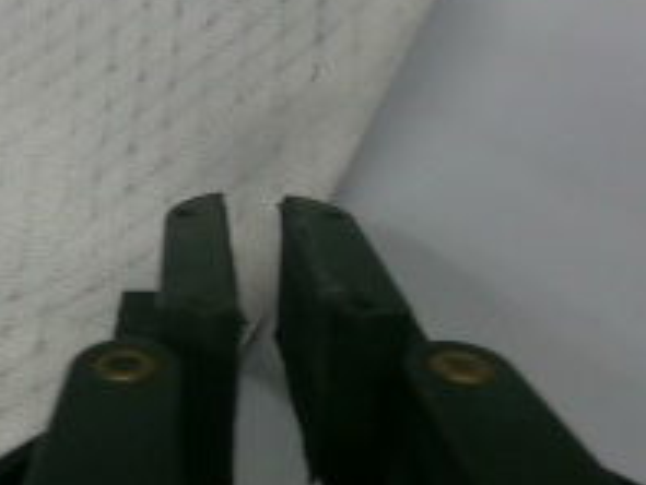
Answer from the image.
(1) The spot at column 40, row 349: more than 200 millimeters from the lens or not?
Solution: No.
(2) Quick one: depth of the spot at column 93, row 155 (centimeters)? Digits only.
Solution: 12.4
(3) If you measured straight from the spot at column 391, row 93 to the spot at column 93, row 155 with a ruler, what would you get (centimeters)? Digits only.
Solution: 5.6
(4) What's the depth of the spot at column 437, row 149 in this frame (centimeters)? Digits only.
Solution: 13.5
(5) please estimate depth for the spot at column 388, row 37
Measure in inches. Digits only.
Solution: 5.5
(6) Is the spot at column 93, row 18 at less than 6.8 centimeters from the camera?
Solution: No.
